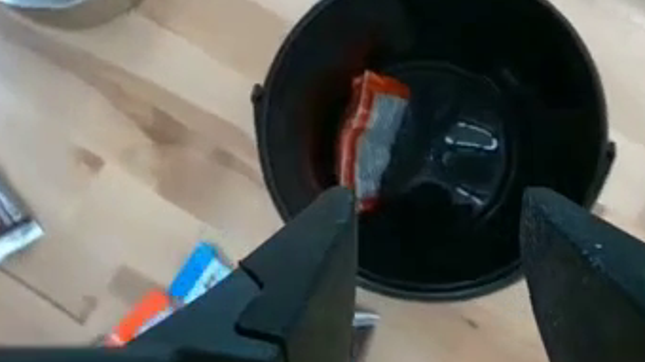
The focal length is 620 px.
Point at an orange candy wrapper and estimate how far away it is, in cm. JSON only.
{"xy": [382, 93], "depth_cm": 36.0}
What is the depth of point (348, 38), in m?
0.315
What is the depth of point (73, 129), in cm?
38.2
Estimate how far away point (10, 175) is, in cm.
37.9
